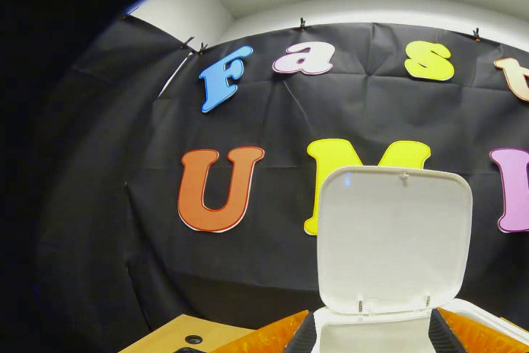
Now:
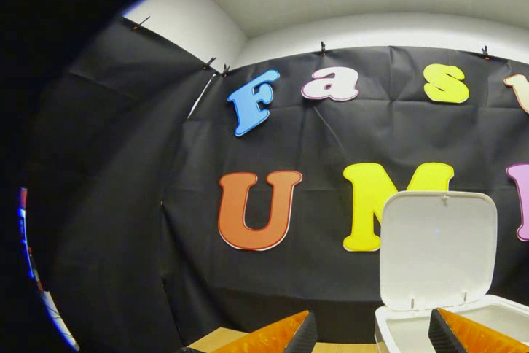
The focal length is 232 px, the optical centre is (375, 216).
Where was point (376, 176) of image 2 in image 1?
[342, 153]
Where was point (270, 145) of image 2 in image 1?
[236, 121]
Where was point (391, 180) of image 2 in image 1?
[359, 158]
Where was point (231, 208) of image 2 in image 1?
[191, 186]
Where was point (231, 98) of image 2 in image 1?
[202, 74]
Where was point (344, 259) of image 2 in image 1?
[304, 243]
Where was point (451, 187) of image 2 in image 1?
[426, 167]
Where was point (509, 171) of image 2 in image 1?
[493, 154]
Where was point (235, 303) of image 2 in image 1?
[195, 289]
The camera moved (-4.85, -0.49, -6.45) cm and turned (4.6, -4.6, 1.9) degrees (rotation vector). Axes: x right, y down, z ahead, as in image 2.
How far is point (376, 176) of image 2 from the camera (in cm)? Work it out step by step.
Match in image 1: (342, 153)
Lens distortion: too large to triangulate
Depth by eye ≈ 70.3 cm
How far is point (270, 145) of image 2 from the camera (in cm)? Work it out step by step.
Match in image 1: (236, 121)
Lens distortion: too large to triangulate
Depth by eye ≈ 71.8 cm
